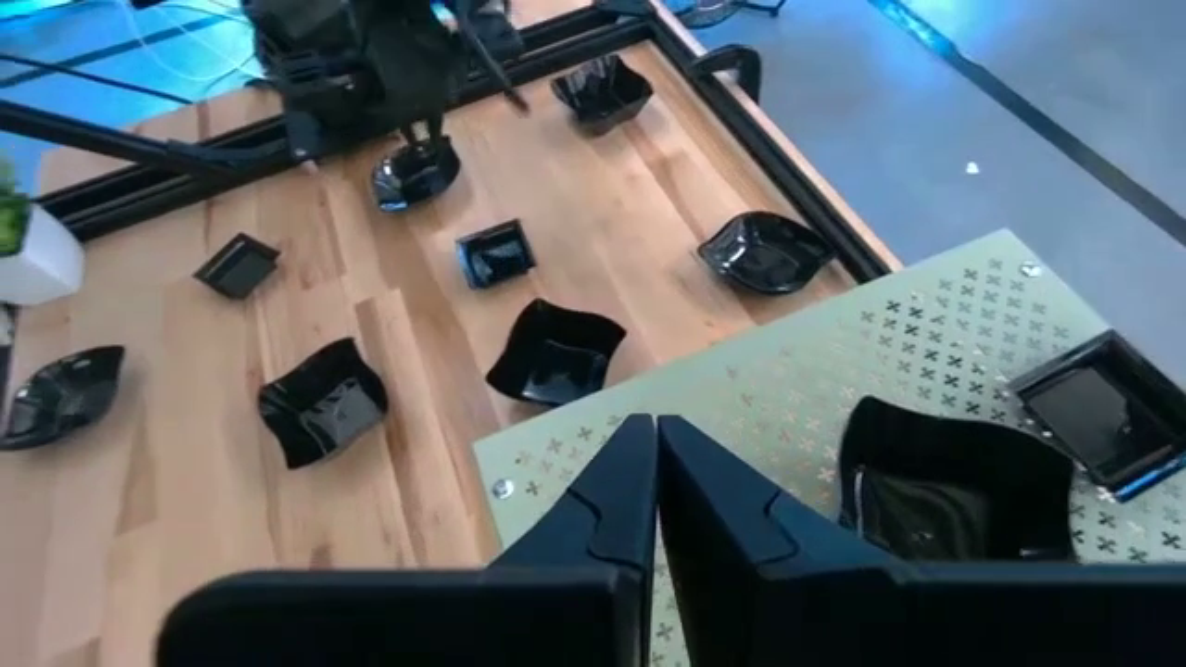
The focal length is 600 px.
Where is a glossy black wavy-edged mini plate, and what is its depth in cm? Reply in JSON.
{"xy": [323, 404], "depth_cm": 47.9}
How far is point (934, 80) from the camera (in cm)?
190.3
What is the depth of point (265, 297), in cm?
56.5
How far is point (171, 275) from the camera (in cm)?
59.2
